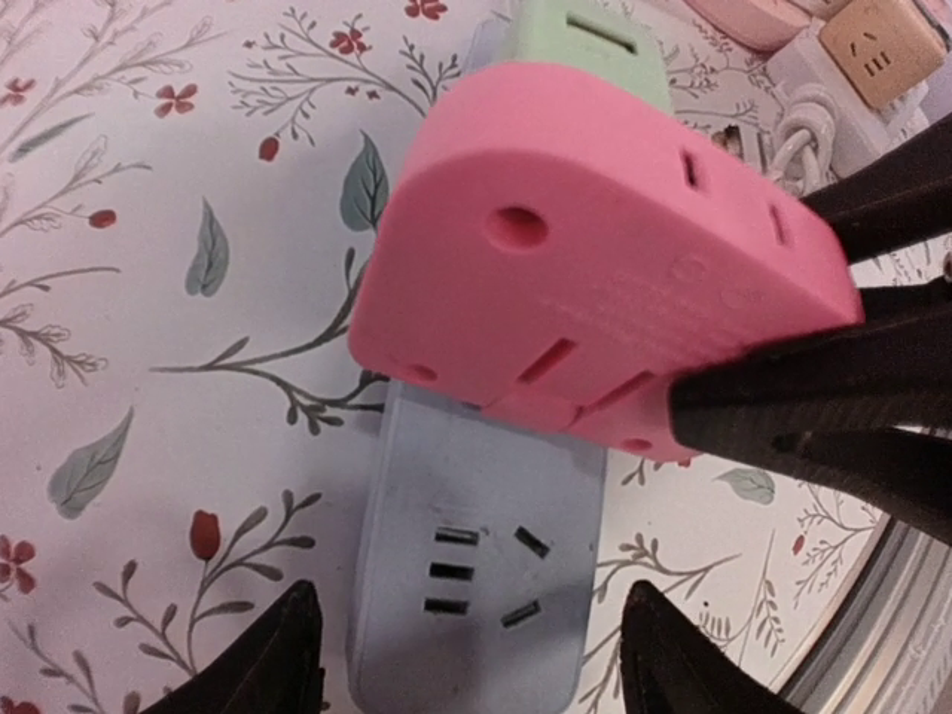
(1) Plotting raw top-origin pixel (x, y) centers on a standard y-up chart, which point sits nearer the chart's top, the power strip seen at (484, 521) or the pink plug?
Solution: The power strip
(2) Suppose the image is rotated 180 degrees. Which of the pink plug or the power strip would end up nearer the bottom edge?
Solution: The pink plug
